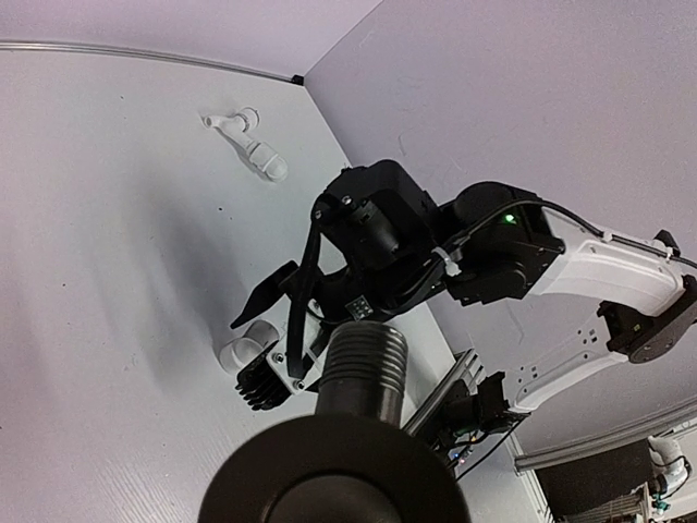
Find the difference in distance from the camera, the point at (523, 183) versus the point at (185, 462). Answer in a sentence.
The gap is 31.9 cm.

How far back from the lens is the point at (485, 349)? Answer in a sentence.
It's roughly 71.0 cm from the lens.

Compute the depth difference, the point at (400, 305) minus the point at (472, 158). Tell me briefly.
Looks like -38.3 cm.

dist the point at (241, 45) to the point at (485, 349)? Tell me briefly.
About 79.1 cm apart.

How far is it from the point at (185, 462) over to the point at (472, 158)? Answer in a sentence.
The distance is about 66.3 cm.

